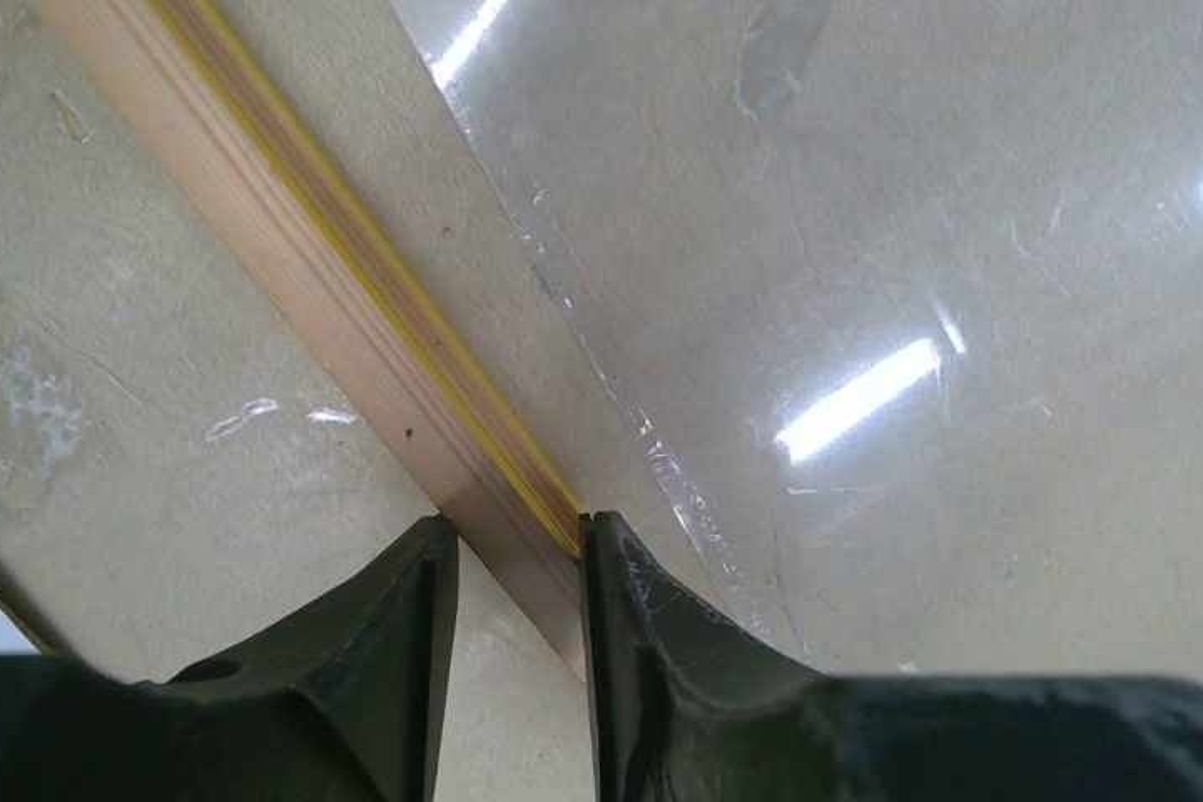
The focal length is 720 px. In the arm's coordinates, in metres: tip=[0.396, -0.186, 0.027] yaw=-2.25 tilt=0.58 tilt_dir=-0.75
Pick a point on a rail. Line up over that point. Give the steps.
Rail: pixel (341, 284)
Where the gripper would land: (522, 529)
Gap right in the image ≈ -0.032 m
Gap up in the image ≈ 0.050 m
Image right, in the arm's axes = (cos(yaw), sin(yaw)) = (cos(-2.25), sin(-2.25)) = (-0.628, -0.778)
Image up, in the arm's axes = (-sin(yaw), cos(yaw)) = (0.778, -0.628)
Move = gap right × image right + gap up × image up = -0.032 × (-0.628, -0.778) + 0.050 × (0.778, -0.628) = (0.059, -0.007) m
New position = tip + move = (0.396, -0.186) + (0.059, -0.007) = (0.455, -0.193) m
Length of the move = √(0.059² + (-0.007)²) = 0.059 m
Lined up already (within 0.02 m)? 0.059 ≥ 0.02, so no
